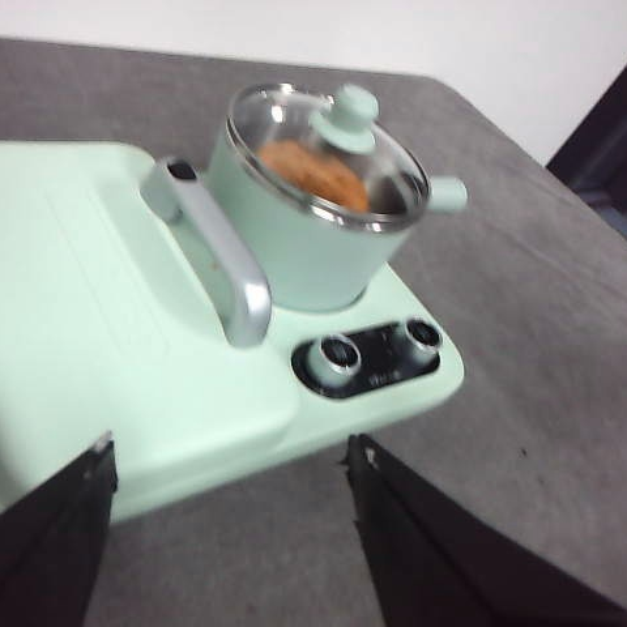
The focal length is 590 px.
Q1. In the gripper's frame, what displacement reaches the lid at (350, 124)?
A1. 0.076 m to the right, then 0.051 m up, then 0.310 m forward

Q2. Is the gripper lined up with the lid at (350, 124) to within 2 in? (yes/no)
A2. no

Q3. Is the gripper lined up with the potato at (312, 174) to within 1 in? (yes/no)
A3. no

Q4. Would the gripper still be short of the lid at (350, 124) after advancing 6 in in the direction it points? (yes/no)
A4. yes

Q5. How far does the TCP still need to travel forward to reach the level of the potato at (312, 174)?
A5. 0.314 m

